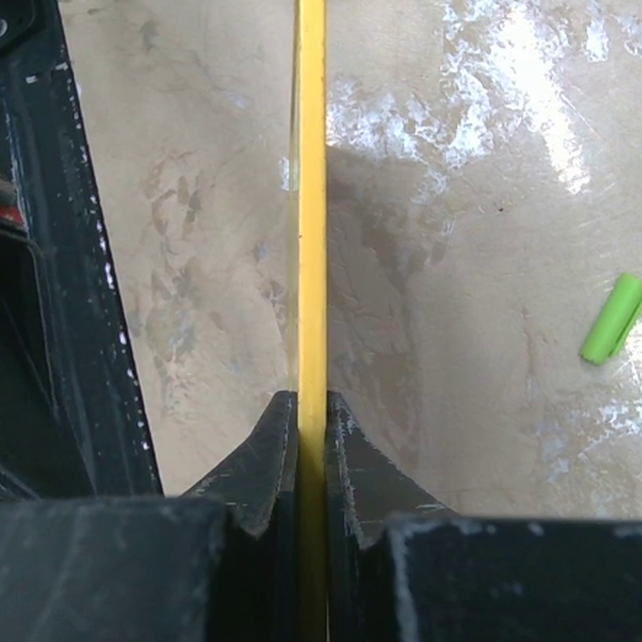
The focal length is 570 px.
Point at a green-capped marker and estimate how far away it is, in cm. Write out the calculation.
Pixel: (628, 301)
Edge pixels: (594, 362), (638, 279)
Size in the image = √((638 − 594)² + (362 − 279)²) = 94 px
Physical size ≈ 4.1 cm
Depth = focal length × physical size / size in the image = 570 × 4.1 / 94 = 24.9 cm
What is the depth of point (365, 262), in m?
0.311
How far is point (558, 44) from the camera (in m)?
0.278
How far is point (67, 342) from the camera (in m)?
0.391
